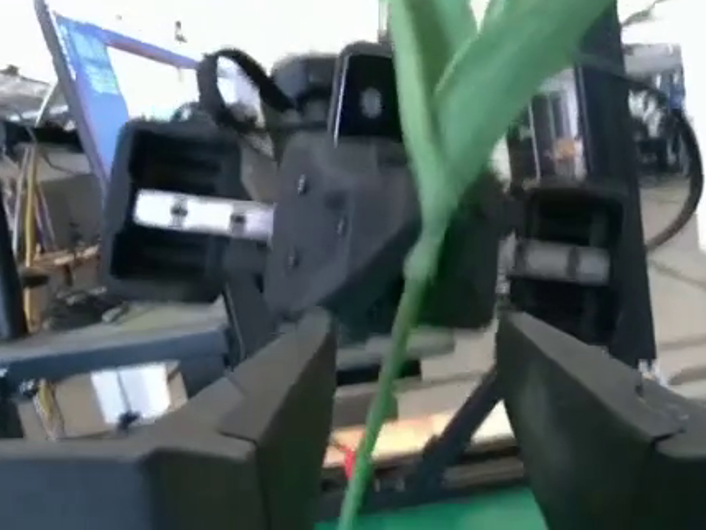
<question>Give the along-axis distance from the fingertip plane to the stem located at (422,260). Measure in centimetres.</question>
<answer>About 1.6 cm, forward only.</answer>
